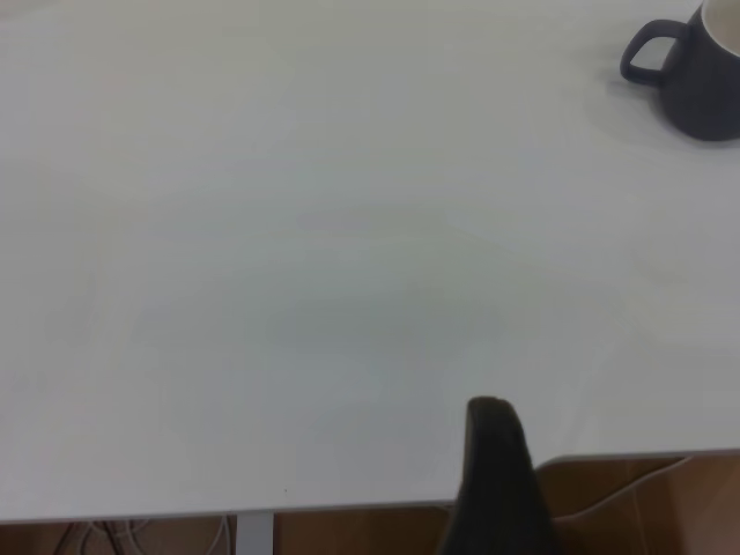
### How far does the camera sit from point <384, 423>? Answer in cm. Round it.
Its depth is about 46 centimeters.

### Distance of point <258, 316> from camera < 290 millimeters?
No.

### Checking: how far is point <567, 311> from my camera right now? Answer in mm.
I'd say 494 millimeters.

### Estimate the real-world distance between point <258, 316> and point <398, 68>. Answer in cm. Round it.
My estimate is 25 centimeters.

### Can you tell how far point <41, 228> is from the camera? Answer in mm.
Roughly 534 millimeters.

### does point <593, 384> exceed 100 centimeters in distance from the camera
No.

